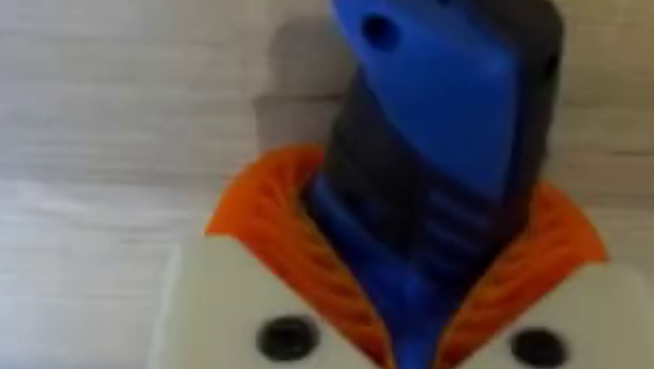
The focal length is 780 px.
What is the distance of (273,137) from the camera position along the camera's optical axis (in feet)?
0.64

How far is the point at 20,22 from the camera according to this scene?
0.18 metres

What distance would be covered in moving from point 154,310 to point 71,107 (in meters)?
0.07

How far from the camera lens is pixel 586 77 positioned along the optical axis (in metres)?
0.18

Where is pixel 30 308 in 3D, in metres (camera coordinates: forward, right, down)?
(0.243, -0.087, 0.036)

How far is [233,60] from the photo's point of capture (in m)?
0.18

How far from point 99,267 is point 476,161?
120mm

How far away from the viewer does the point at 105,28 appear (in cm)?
17.5

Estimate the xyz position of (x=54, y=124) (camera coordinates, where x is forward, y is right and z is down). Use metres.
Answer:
(0.195, -0.065, -0.015)

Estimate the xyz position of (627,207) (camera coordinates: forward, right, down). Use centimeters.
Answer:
(20.5, 8.1, 0.6)

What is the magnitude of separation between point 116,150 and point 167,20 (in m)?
0.04

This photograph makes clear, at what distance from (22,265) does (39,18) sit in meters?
0.08

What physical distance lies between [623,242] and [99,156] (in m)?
0.14

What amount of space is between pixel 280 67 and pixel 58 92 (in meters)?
0.05

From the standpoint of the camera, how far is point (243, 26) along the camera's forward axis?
0.568ft

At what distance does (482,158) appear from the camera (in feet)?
0.53

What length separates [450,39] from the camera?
15.1 cm

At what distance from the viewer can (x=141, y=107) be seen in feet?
0.62
